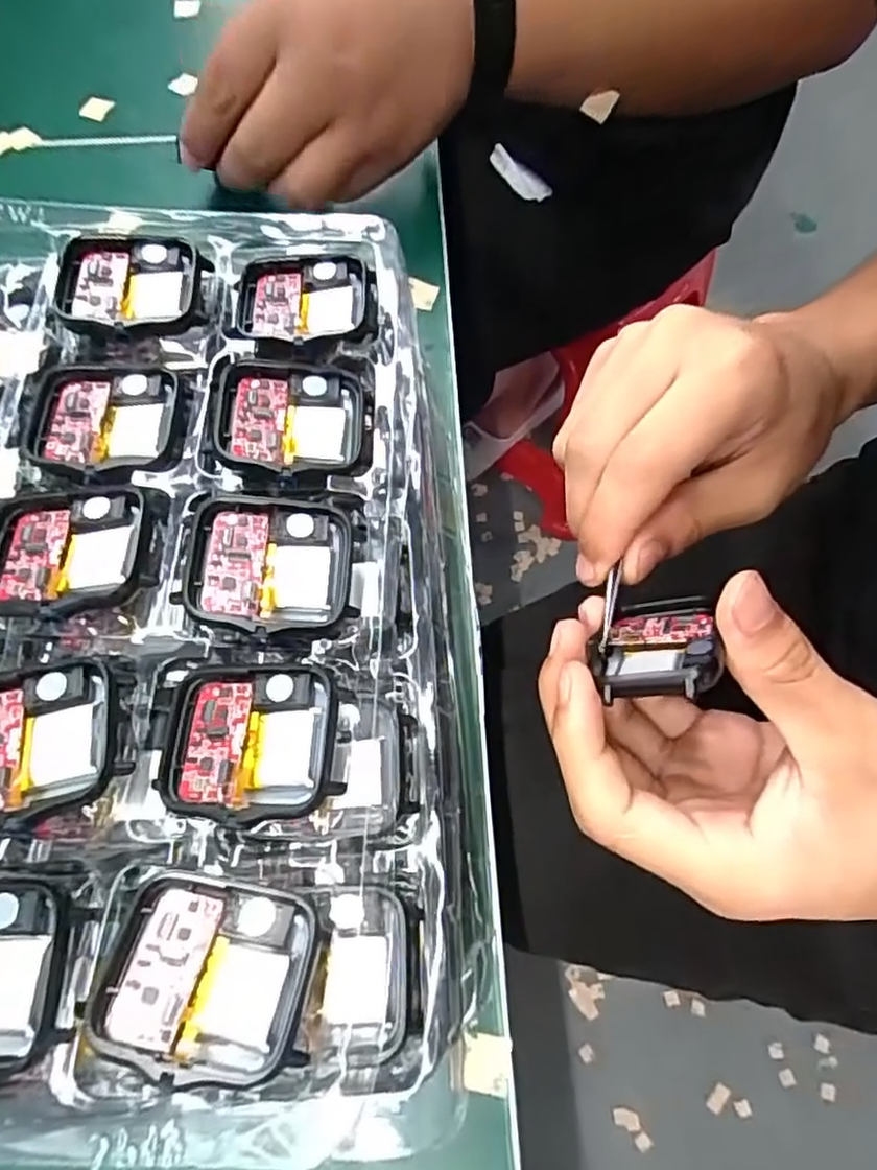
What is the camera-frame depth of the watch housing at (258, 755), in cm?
17.1
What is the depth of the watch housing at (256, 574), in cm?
18.6
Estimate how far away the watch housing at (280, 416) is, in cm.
20.9
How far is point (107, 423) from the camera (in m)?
0.205
